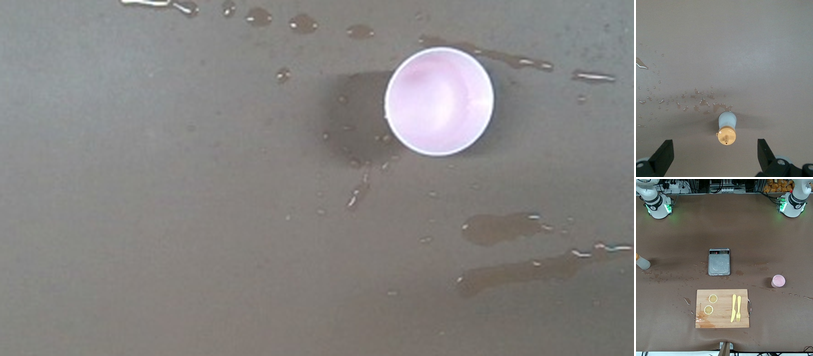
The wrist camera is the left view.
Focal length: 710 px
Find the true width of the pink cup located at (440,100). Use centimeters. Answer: 8.7 cm
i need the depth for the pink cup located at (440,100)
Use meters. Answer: 0.574 m
